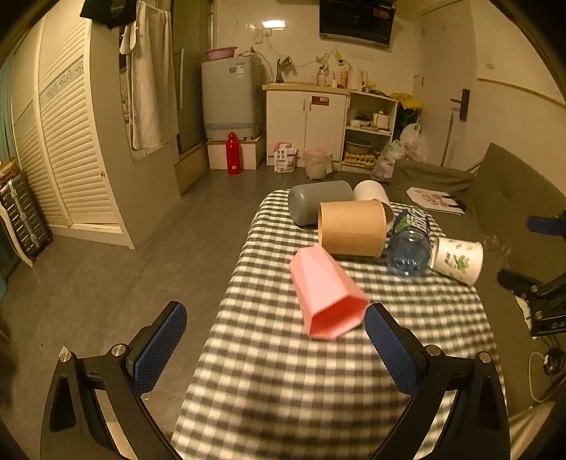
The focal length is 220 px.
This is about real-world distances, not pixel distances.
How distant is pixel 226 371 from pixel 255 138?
1.975 m

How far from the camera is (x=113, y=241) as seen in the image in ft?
3.563

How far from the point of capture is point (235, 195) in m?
1.563

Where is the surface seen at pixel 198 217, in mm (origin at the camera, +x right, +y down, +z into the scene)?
(-489, -157, 1326)

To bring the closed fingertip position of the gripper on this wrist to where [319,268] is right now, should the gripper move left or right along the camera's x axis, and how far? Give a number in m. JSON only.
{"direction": "right", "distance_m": 0.046}

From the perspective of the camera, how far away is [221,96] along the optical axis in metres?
1.531

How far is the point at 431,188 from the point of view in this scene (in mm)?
971

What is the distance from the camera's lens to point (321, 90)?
1501 mm

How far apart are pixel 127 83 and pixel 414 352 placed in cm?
136.0

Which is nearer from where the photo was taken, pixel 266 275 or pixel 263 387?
pixel 263 387

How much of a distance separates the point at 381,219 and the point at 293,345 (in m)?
0.191

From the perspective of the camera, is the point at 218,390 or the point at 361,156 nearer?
the point at 218,390

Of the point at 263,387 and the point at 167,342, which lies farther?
the point at 263,387

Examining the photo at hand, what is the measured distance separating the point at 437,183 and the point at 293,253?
1148 mm

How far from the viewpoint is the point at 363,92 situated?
1.550 meters

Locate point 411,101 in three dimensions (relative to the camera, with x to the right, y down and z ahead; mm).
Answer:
(1305, -1347, 1450)

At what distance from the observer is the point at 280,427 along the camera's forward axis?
0.140 m

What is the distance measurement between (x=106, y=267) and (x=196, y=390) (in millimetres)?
1190

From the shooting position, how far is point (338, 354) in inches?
7.79

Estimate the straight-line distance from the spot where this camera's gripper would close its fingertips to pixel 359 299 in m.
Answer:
0.100

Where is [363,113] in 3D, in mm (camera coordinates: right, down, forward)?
(863, -1262, 1732)

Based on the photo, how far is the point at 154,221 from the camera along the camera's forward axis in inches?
48.94

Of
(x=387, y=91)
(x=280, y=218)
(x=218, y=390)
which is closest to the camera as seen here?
(x=218, y=390)

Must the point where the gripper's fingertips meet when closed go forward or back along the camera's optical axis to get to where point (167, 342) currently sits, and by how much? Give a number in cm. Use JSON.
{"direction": "back", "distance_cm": 4.8}

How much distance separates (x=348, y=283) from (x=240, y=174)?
1838 mm

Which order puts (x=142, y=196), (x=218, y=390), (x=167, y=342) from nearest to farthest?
1. (x=167, y=342)
2. (x=218, y=390)
3. (x=142, y=196)

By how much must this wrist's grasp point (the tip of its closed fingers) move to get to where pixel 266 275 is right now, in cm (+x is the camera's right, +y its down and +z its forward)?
(-1.1, 0.9, 15.6)
